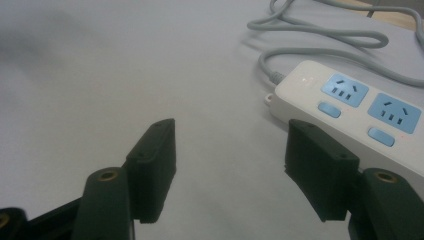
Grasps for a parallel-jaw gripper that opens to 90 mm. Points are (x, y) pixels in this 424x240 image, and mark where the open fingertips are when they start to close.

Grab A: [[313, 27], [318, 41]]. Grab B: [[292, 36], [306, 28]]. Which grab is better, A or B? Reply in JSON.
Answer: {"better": "A", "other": "slips"}

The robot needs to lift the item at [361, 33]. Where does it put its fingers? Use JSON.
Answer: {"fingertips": [[333, 26], [337, 48]]}

